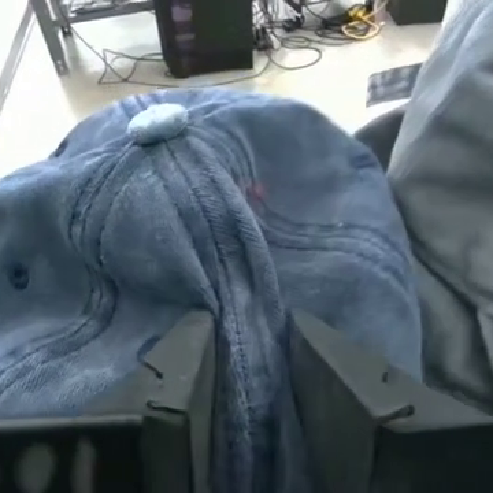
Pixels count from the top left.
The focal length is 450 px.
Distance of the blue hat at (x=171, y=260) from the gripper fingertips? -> 0.027 m
